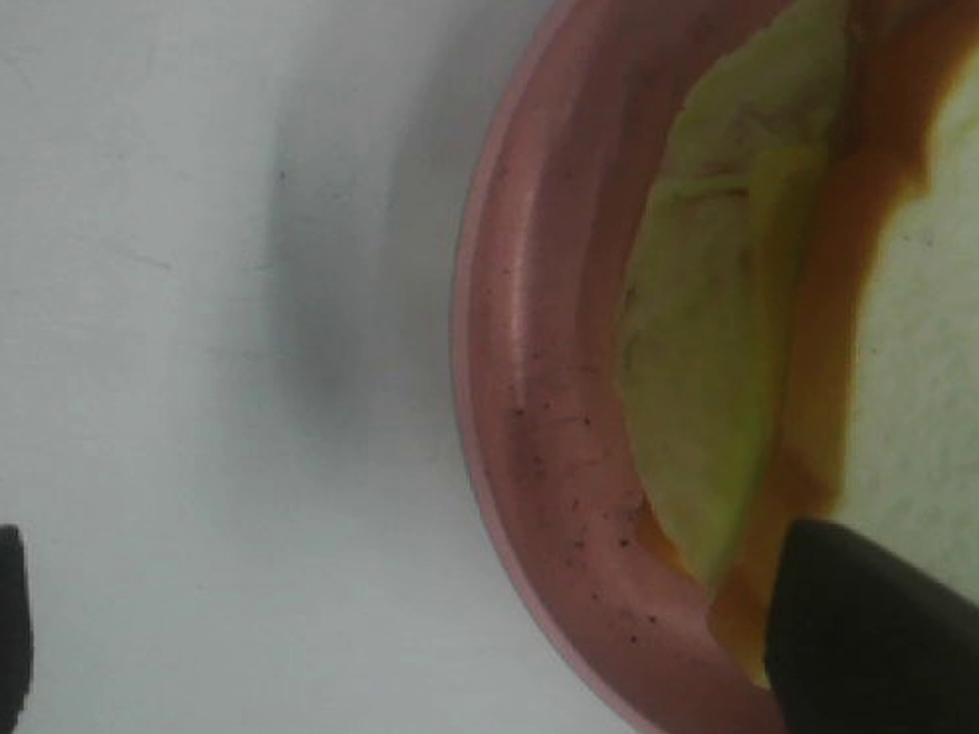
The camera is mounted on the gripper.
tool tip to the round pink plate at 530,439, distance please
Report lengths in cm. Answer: 9.7 cm
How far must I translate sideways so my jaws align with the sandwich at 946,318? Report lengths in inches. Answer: Right by 3.7 in
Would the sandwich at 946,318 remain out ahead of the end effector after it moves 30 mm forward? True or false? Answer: True
